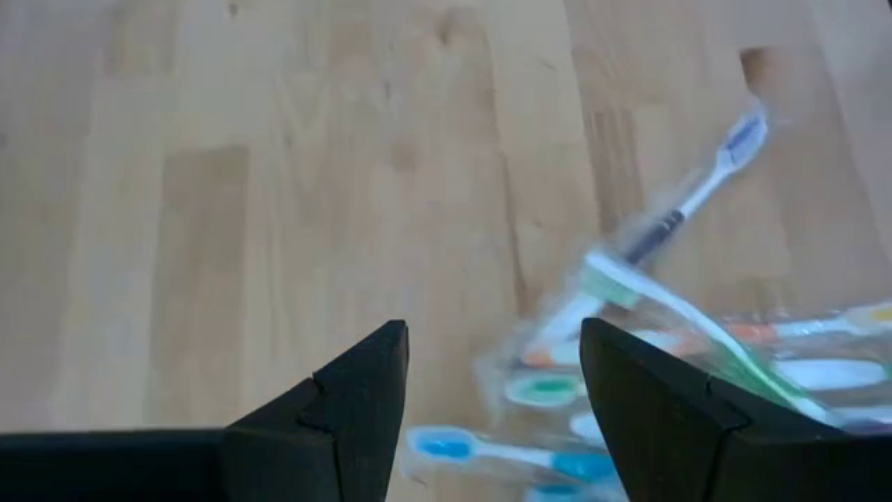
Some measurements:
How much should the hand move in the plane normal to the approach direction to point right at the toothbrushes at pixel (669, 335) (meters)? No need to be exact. right: 0.09 m, down: 0.05 m
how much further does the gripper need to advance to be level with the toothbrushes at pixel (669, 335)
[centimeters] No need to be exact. 8 cm
